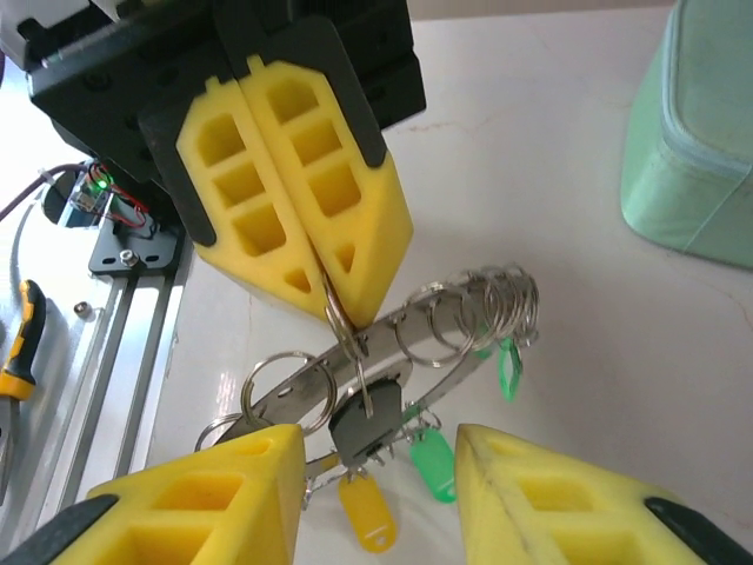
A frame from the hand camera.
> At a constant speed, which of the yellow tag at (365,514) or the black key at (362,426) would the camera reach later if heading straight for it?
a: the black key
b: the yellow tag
b
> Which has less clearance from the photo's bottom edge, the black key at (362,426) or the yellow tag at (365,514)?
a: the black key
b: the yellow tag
b
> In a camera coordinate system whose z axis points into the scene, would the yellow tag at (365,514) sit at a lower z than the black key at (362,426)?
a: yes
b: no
b
